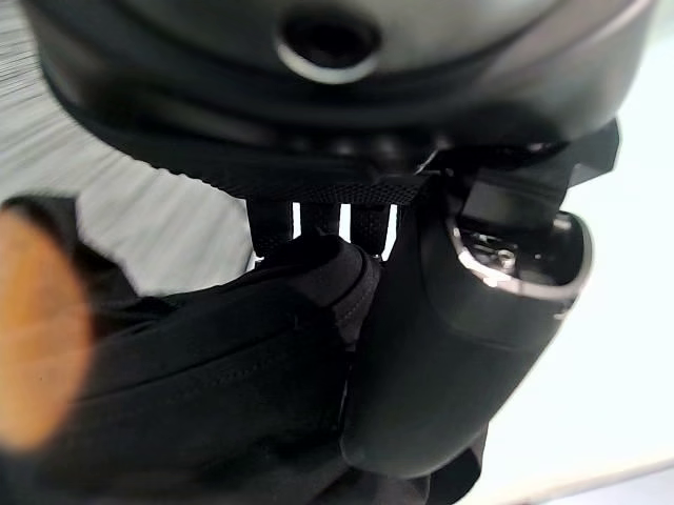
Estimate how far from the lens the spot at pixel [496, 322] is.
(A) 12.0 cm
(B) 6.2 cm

B

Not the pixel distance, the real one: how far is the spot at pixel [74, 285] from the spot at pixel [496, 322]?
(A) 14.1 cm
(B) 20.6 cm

A

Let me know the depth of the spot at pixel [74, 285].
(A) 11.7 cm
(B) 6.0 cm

A

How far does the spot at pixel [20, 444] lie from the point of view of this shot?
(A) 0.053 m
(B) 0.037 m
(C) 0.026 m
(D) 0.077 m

D

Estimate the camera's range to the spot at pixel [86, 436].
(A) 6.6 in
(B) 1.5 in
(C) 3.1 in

C

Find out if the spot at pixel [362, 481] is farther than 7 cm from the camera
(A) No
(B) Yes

B

